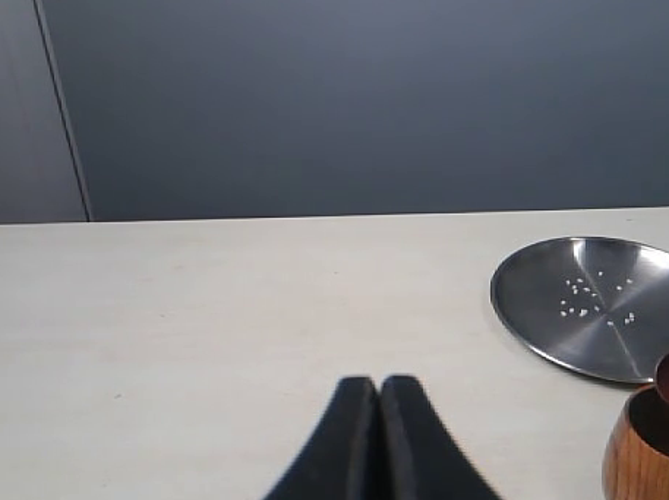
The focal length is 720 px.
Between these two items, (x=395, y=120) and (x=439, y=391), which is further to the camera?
(x=395, y=120)

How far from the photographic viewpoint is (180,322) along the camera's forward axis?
0.62 metres

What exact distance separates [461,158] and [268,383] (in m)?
0.58

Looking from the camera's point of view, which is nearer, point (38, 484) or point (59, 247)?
point (38, 484)

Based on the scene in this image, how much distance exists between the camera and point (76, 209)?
1.12 m

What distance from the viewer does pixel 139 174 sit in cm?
107.2

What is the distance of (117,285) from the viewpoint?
26.67 inches

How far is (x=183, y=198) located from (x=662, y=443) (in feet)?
2.63

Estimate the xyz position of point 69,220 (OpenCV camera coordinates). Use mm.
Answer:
(-409, -47, 1144)

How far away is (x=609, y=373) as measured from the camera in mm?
536

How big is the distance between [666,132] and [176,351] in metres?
0.75

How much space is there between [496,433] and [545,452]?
0.03 metres

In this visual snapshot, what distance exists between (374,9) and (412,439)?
89.1 cm

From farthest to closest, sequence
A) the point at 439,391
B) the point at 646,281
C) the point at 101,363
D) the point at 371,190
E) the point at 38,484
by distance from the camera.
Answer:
the point at 371,190 > the point at 646,281 > the point at 101,363 > the point at 439,391 > the point at 38,484

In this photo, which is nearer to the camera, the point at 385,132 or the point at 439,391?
the point at 439,391

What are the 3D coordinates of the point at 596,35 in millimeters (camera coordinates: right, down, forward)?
(339, -277, 917)

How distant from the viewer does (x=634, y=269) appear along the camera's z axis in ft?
2.13

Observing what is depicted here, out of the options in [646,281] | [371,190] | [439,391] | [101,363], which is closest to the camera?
[439,391]

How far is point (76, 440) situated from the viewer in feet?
1.68

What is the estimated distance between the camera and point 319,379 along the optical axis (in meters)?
0.55

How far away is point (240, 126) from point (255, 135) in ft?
0.08

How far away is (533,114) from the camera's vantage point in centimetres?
98.1

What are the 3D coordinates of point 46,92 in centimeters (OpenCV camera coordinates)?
(-39.5, -21.7, 101.5)
